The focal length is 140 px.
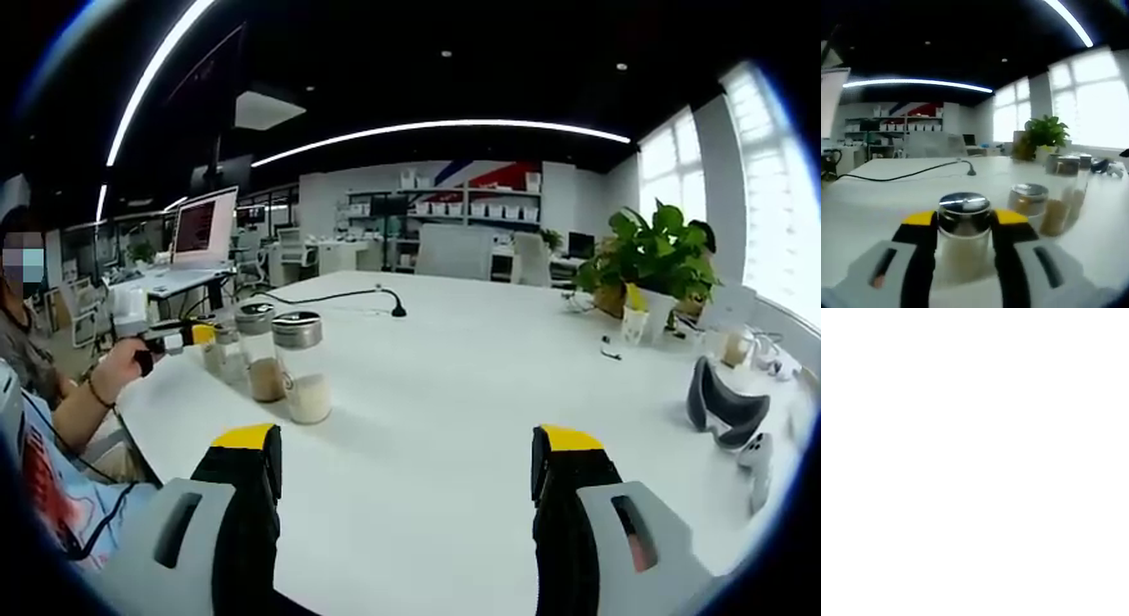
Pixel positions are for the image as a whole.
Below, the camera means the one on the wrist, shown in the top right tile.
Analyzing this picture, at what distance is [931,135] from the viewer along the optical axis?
4.620 ft

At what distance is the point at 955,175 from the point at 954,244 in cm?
45.8

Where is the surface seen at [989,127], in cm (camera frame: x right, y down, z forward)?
(51.9, -94.4, 469.3)

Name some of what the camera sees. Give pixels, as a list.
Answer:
- glass seasoning bottle (963,244)
- white table (846,205)

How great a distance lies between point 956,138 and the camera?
2074 millimetres

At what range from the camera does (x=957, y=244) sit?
8.5cm

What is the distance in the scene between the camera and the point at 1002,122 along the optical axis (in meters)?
4.059

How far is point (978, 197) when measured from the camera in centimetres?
10.1

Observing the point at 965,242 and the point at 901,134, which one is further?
the point at 901,134

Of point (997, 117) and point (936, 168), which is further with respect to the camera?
point (997, 117)

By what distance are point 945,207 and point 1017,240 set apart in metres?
0.053

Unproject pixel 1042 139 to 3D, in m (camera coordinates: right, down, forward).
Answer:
(0.502, -0.109, 0.897)

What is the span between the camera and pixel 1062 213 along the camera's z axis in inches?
6.01

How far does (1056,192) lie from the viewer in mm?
153

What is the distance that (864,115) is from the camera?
11.955 feet

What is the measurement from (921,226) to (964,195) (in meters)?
0.043

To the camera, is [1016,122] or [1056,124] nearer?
[1056,124]

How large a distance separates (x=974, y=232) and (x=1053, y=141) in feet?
3.266
